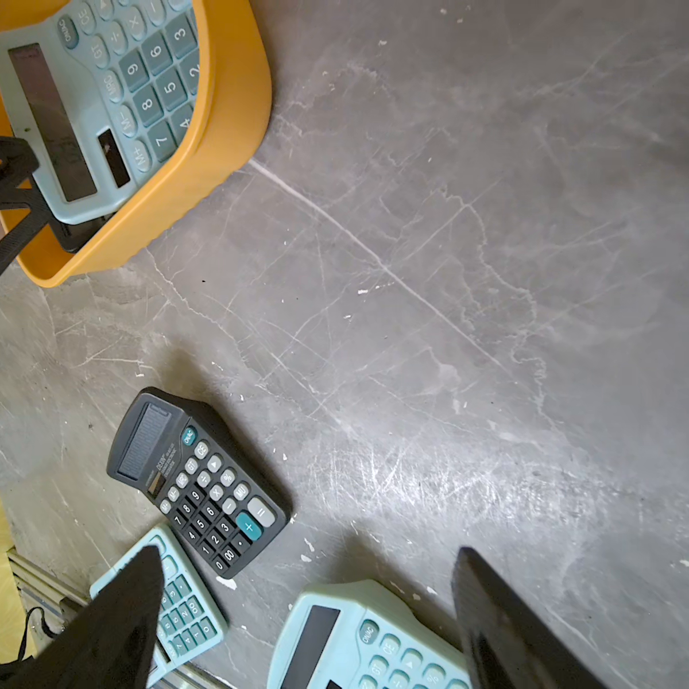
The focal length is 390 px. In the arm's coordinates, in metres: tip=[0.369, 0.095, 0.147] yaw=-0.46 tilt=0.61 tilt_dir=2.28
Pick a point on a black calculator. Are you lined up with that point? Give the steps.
Black calculator: pixel (176, 455)
Going straight down, the gripper lands at: (447, 389)
Error right in the picture ≈ -0.202 m
Error up in the picture ≈ -0.087 m
Picture right, in the arm's axes = (cos(yaw), sin(yaw)) = (cos(-0.46), sin(-0.46)) = (0.896, -0.444)
Picture up, in the arm's axes = (-sin(yaw), cos(yaw)) = (0.444, 0.896)
Move = error right × picture right + error up × picture up = -0.202 × (0.896, -0.444) + (-0.087) × (0.444, 0.896) = (-0.220, 0.012) m
New position = tip + move = (0.369, 0.095) + (-0.220, 0.012) = (0.149, 0.107) m
Length of the move = √((-0.220)² + 0.012²) = 0.220 m
Lined up (within 0.02 m)? 0.220 ≥ 0.02, so no
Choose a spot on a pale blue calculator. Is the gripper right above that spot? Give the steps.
Pale blue calculator: pixel (352, 642)
Going straight down, the gripper lands at: (447, 389)
Error right in the picture ≈ -0.040 m
Error up in the picture ≈ -0.165 m
Picture right, in the arm's axes = (cos(yaw), sin(yaw)) = (cos(-0.46), sin(-0.46)) = (0.896, -0.444)
Picture up, in the arm's axes = (-sin(yaw), cos(yaw)) = (0.444, 0.896)
Move = error right × picture right + error up × picture up = -0.040 × (0.896, -0.444) + (-0.165) × (0.444, 0.896) = (-0.109, -0.130) m
New position = tip + move = (0.369, 0.095) + (-0.109, -0.130) = (0.260, -0.035) m
Length of the move = √((-0.109)² + (-0.130)²) = 0.170 m
Lined up (within 0.02 m)? 0.170 ≥ 0.02, so no
